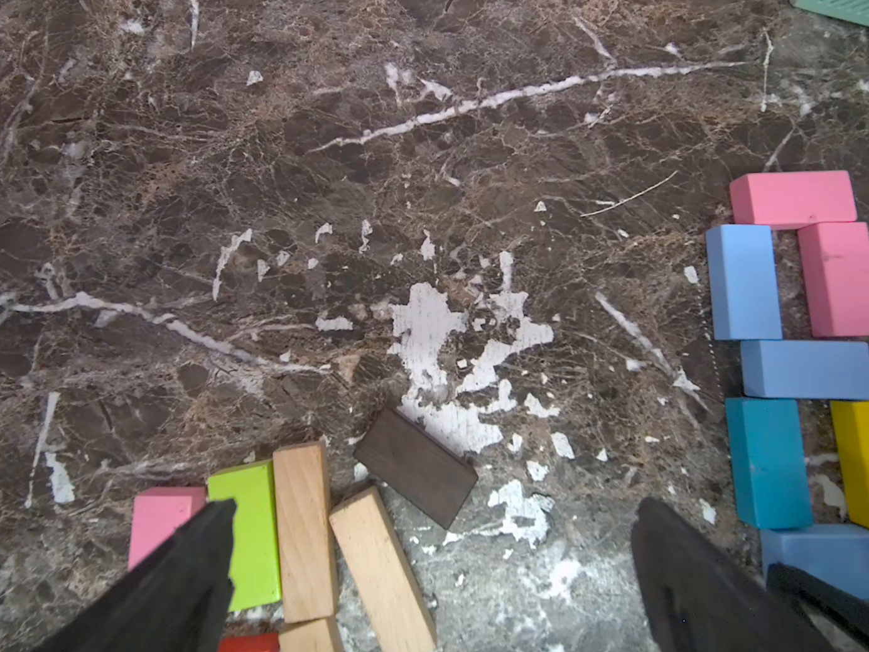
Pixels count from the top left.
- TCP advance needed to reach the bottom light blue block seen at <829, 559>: 7 centimetres
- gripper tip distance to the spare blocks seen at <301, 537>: 15 centimetres
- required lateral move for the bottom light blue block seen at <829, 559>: right
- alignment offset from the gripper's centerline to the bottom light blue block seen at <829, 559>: 20 centimetres right, 12 centimetres down
